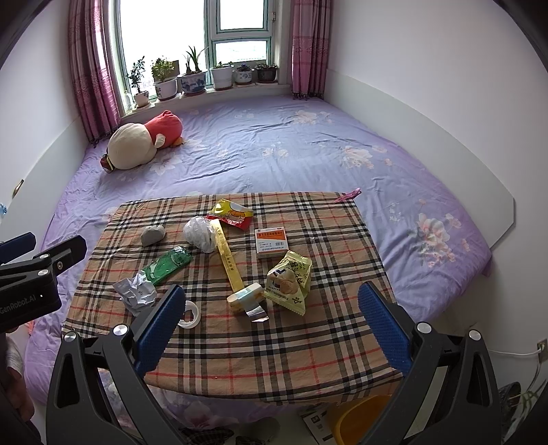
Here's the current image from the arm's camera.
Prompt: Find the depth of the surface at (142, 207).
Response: 16.8 inches.

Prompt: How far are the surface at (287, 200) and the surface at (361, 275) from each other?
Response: 8.5 inches.

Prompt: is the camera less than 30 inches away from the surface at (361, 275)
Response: Yes.

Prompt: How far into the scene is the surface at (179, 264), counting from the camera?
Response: 12.3 inches.

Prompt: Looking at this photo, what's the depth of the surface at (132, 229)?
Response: 14.9 inches.

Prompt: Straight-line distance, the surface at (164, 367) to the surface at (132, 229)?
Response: 11.6 inches.

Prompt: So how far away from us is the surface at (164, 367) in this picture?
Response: 7.9 inches.

